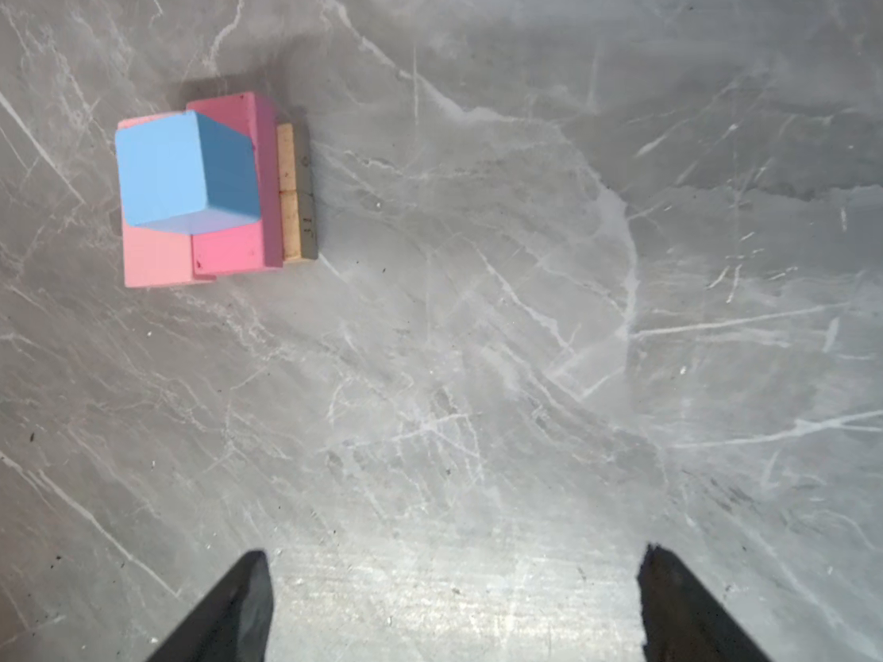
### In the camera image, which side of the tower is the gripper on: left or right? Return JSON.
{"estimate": "right"}

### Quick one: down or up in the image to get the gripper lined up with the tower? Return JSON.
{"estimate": "up"}

